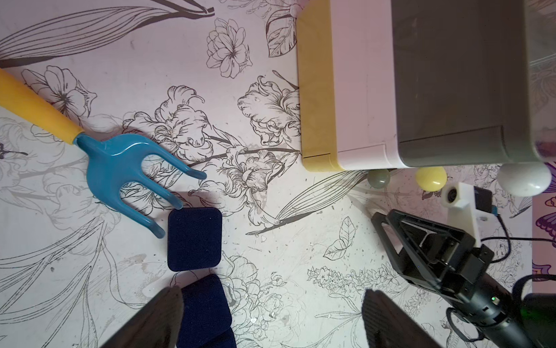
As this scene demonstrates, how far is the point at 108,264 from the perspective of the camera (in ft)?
0.729

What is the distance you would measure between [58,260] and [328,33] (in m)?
0.335

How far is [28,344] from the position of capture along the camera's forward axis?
198 mm

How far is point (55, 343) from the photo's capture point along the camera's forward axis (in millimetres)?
206

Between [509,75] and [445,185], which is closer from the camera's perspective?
[509,75]

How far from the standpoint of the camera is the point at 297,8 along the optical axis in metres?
0.309

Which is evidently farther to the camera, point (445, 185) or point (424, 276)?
point (445, 185)

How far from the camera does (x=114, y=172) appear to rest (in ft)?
0.713

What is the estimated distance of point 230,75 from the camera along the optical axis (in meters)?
0.271

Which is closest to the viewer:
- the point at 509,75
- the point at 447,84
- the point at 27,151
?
the point at 509,75

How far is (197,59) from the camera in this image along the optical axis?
0.842ft

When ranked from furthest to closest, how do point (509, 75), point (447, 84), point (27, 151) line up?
point (27, 151) > point (447, 84) > point (509, 75)

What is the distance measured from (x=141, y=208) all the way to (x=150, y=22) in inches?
7.29

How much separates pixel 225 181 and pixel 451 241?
262 millimetres

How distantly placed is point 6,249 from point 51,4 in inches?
8.29

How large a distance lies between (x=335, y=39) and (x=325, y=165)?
0.120m

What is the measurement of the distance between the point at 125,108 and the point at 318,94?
0.676ft

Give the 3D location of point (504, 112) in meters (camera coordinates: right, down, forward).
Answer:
(0.122, -0.031, 0.123)

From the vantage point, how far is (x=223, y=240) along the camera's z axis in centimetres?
26.7

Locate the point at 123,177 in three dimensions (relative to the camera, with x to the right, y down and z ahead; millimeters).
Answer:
(-153, 3, 222)

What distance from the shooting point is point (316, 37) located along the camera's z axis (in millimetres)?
261

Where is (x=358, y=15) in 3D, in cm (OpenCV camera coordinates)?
(7.1, -13.1, 20.0)

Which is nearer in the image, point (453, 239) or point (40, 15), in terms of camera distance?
point (40, 15)
